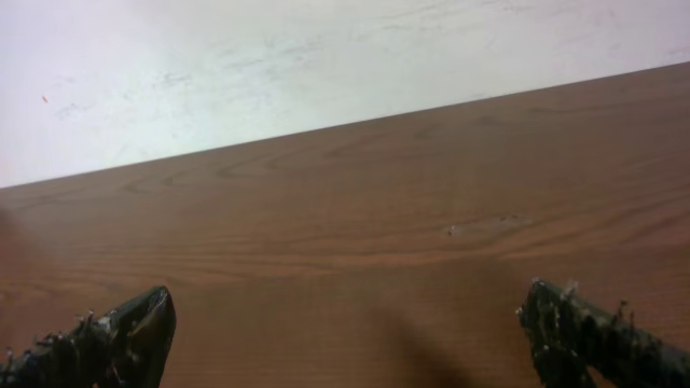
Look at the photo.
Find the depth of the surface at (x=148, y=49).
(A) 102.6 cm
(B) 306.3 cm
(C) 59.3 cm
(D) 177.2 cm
C
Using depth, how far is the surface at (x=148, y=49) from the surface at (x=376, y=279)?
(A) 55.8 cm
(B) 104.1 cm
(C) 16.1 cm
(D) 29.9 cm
A
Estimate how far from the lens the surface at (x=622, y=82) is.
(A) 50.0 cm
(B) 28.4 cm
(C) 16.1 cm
A
